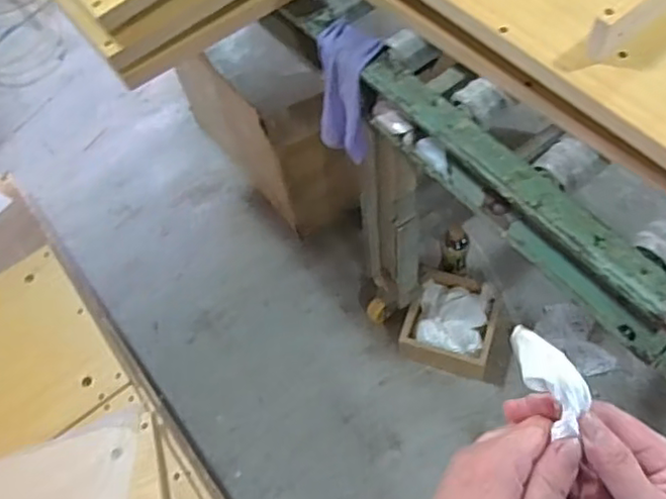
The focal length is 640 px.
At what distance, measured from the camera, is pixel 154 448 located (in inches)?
45.33

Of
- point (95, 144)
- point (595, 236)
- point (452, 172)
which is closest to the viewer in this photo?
point (595, 236)

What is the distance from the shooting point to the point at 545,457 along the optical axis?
330 millimetres

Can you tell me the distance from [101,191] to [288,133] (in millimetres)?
720

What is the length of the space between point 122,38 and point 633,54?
0.641m

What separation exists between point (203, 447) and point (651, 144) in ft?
3.584

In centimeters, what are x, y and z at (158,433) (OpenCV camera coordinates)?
(-30.2, 31.9, 117.5)

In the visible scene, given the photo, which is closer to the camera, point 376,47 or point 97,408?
point 376,47

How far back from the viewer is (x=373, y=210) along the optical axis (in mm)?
1248

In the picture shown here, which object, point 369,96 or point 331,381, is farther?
point 331,381

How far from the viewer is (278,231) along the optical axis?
1.618m

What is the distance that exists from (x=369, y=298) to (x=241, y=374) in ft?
1.075

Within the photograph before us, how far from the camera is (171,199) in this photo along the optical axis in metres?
1.740

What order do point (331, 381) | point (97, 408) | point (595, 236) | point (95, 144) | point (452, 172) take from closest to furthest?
1. point (595, 236)
2. point (452, 172)
3. point (97, 408)
4. point (331, 381)
5. point (95, 144)

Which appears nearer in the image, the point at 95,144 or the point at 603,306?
the point at 603,306

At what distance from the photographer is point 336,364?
56.67 inches

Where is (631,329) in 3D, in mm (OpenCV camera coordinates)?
(347, 93, 732)

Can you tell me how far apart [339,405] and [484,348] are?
334mm

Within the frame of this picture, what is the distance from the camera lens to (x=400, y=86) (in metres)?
0.843

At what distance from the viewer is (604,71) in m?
0.661

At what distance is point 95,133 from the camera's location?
188.7 cm

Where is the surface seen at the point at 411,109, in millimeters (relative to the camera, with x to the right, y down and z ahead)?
(104, -184, 827)

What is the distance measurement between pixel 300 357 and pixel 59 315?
500 mm
